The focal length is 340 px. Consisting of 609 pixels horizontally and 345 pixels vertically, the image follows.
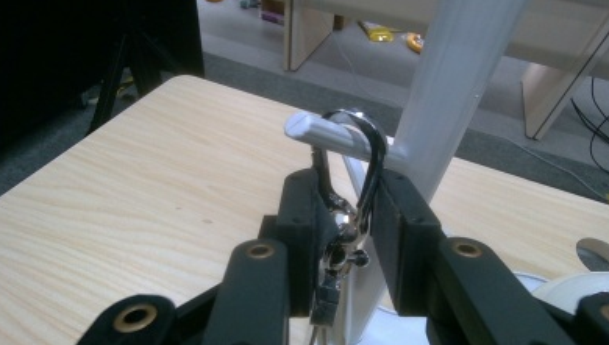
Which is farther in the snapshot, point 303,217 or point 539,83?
point 539,83

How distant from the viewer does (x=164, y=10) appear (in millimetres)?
1232

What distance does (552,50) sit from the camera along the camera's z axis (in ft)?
4.029

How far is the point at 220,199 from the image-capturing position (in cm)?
33.9

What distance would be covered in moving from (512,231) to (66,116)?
1657mm

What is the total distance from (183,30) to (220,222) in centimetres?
121.9

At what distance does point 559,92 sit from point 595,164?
1.165 feet

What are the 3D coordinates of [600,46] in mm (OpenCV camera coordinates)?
(1028, -440, 1144)

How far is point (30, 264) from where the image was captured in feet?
0.927

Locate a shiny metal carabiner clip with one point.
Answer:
(350, 174)

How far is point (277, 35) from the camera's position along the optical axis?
6.686 ft

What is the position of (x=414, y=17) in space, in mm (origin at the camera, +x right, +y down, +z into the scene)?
(437, -613, 1330)

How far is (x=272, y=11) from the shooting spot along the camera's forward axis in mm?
2180

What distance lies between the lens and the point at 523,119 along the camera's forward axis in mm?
1564

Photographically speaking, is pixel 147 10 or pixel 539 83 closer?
pixel 147 10

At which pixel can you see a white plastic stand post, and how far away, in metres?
(453, 80), 0.092 metres

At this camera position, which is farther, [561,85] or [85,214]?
[561,85]

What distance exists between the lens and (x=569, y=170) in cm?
134.1

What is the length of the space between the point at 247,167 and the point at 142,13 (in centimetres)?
113.4
